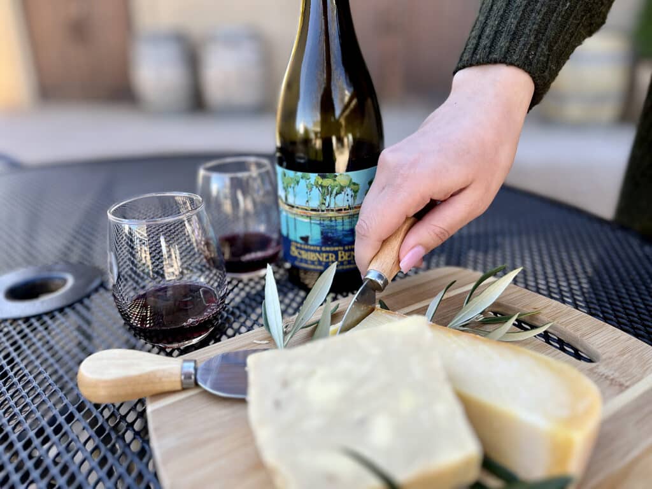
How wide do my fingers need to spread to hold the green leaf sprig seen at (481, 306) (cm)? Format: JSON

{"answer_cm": 4.4}

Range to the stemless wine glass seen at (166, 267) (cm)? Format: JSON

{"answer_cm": 45.5}

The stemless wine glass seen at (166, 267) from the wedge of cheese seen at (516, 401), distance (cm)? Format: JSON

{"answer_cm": 23.2}

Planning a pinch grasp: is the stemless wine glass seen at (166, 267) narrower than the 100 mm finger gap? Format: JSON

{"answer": true}

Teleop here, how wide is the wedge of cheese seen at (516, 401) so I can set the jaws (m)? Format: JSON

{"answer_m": 0.054}

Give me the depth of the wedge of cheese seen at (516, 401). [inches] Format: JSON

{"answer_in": 13.8}

